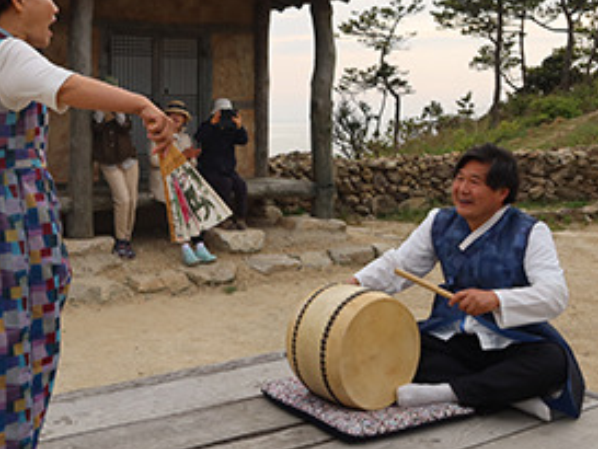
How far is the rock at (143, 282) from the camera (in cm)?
679.7
